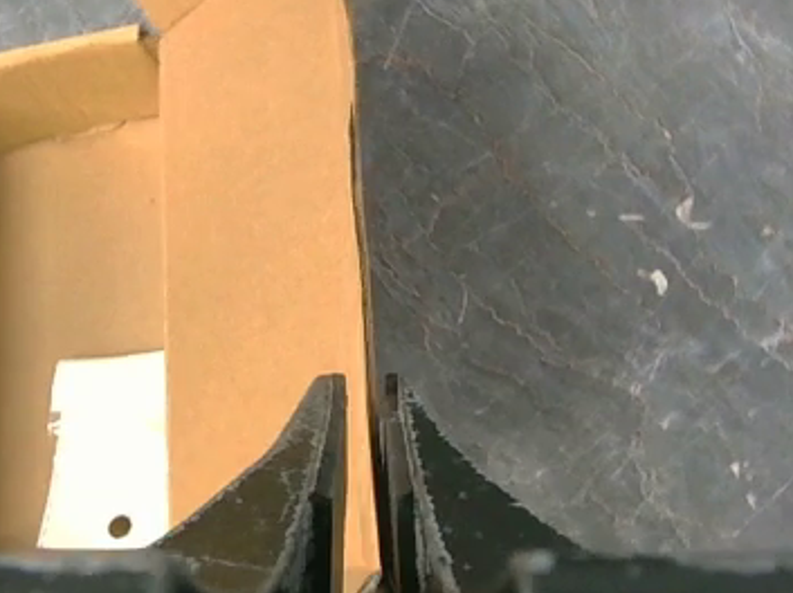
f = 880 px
For avoiding the white paper tag located at (106,502), which lateral direction is correct for the gripper?
right
Would a 80mm advance along the gripper axis leave the fingertips short of the level of the box located at (117,192)? Answer yes or no.
yes
Quick check: is the hand left or right of the box located at (117,192) in the frame?
right
In the photo, compared with the white paper tag located at (106,502), is the box located at (117,192) down or up?
up
